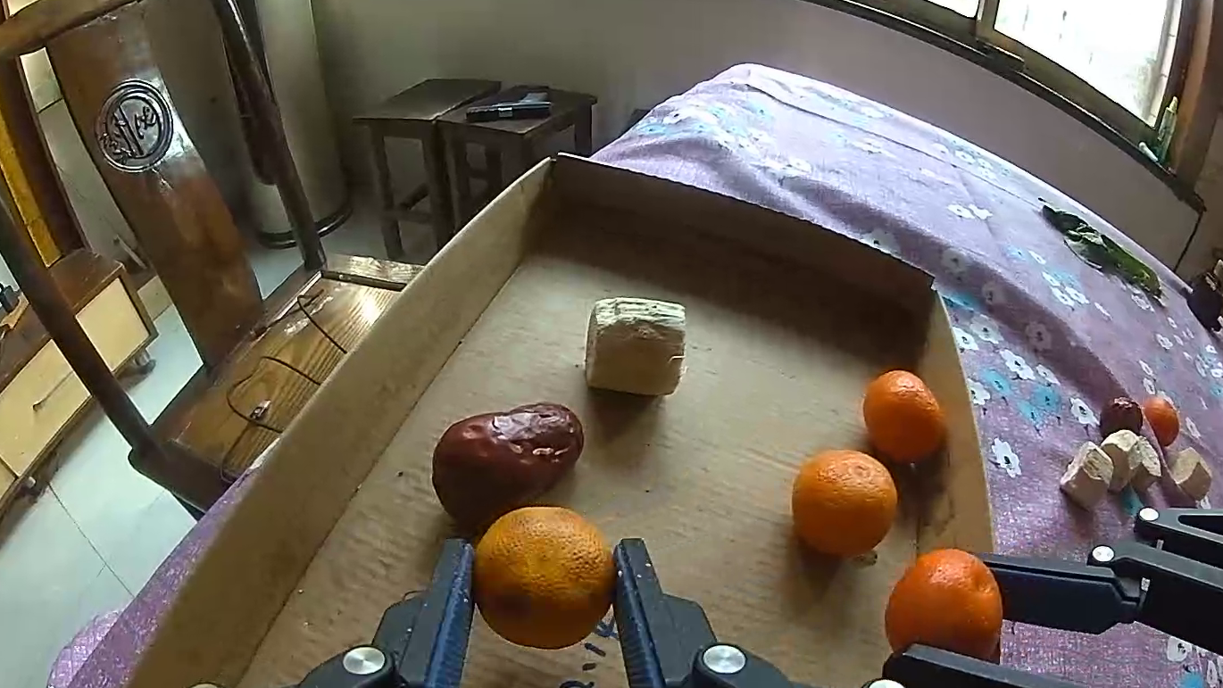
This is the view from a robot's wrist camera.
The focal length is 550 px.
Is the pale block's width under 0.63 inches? No.
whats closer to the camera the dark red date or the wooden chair dark red date
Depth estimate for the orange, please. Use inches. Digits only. 4.3
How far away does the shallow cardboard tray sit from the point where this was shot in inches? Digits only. 9.7
